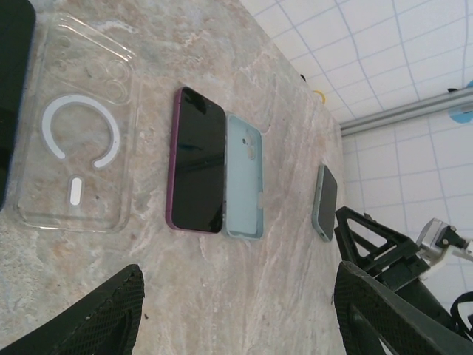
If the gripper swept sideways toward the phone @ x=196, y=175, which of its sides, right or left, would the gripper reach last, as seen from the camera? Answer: left
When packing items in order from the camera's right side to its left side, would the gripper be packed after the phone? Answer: no
